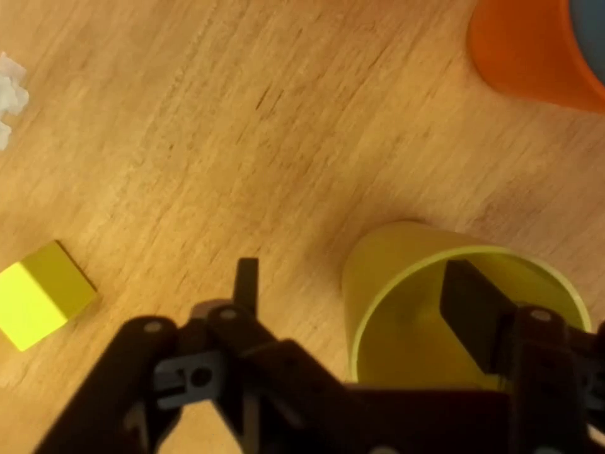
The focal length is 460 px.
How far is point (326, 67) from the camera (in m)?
0.206
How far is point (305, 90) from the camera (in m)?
0.208
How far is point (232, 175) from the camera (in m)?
0.217
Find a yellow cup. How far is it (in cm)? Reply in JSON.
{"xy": [384, 258], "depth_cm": 16.8}
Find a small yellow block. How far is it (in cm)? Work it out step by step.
Position in the image: (33, 296)
Edges: (14, 263), (57, 329)
Size in the image = √((57 − 14)² + (329 − 263)²) = 79 px
Actual size ≈ 3.4 cm
Depth = focal length × actual size / size in the image = 460 × 3.4 / 79 = 19.8 cm
